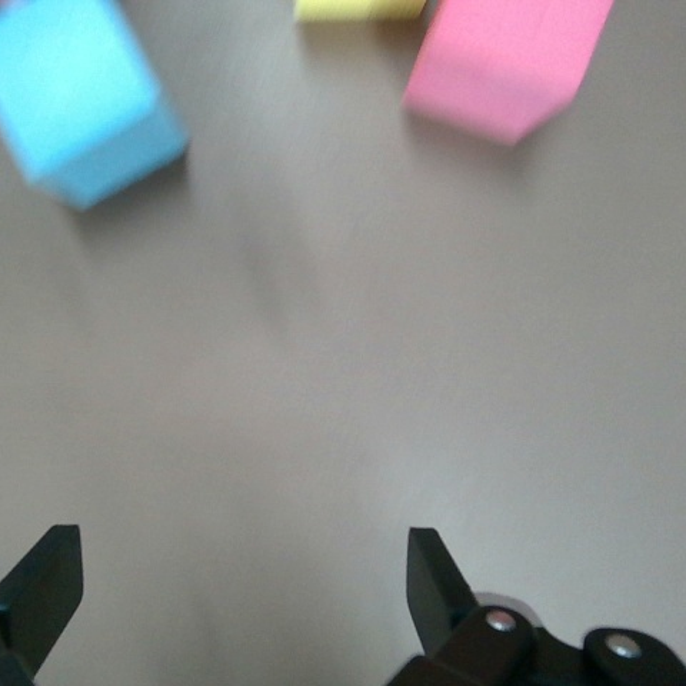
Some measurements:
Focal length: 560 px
> Is the light blue block at column 60, row 72 inside 9 centimeters of the manipulator's finger tips? (Y/N)
N
> How much should the end effector move right or left, up or down, and forward or back to get to the pink block at column 500, row 65, in cm?
9.5 centimeters to the right, then 16.6 centimeters up, then 5.9 centimeters forward
